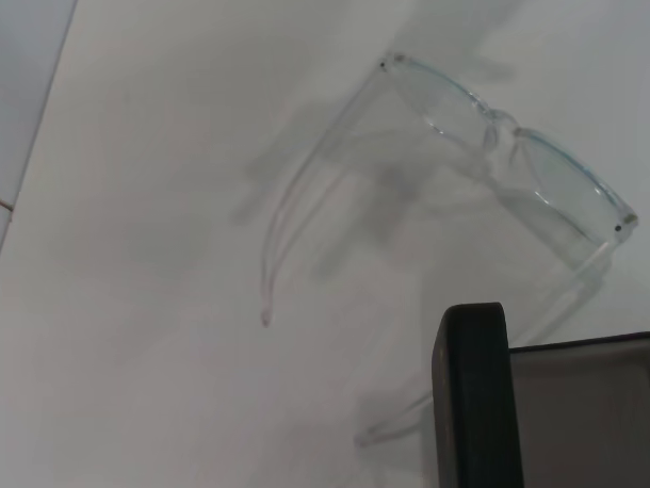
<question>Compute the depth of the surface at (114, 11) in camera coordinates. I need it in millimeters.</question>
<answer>507 millimeters.</answer>
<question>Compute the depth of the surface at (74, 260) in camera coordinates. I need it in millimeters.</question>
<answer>426 millimeters.</answer>
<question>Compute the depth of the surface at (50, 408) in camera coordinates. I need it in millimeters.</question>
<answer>377 millimeters.</answer>
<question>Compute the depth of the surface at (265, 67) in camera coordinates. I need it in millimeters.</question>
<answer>426 millimeters.</answer>
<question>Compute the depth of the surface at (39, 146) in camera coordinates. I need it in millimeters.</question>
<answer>467 millimeters.</answer>
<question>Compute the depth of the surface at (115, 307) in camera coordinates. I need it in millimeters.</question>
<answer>395 millimeters.</answer>
